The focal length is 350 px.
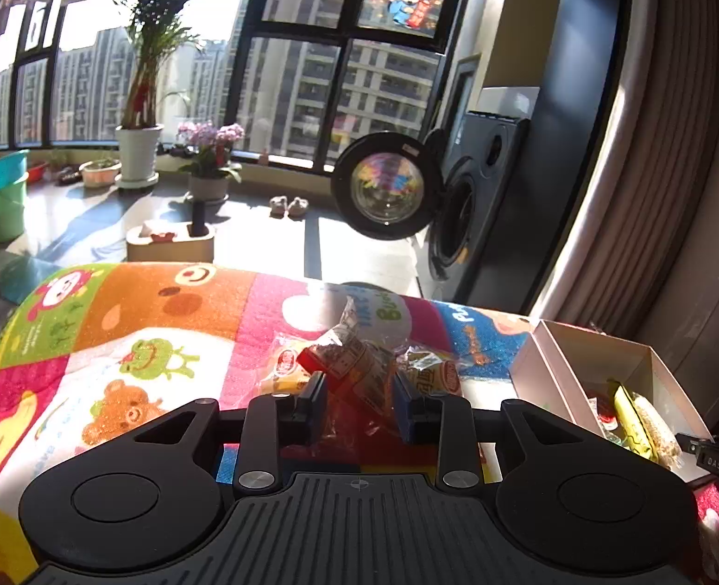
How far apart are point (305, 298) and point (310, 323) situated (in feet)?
0.13

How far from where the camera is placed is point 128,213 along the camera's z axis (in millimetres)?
1599

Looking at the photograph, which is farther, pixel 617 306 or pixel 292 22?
pixel 292 22

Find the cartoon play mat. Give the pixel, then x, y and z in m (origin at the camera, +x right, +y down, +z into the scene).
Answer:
(163, 342), at (-0.154, 0.039, 0.238)

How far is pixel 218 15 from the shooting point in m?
1.62

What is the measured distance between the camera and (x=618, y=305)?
61.0 cm

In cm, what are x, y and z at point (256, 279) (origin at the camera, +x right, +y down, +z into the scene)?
(-10.5, -1.3, 34.1)

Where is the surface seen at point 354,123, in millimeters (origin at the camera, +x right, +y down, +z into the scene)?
(-36, -1136, 2126)

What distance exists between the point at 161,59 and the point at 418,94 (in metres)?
1.73

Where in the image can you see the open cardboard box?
[584,346]

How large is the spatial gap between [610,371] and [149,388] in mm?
455

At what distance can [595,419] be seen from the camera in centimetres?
18.8

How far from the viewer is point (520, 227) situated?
813mm

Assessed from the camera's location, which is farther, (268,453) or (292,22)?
(292,22)

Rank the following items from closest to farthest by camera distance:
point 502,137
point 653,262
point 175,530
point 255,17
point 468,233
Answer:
point 175,530 < point 653,262 < point 502,137 < point 468,233 < point 255,17

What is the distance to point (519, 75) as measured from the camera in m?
1.18

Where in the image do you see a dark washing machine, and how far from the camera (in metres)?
(473, 212), 1.099 metres

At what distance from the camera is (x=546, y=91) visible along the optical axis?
71.6cm

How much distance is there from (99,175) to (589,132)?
2.65 metres

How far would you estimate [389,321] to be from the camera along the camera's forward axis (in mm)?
339
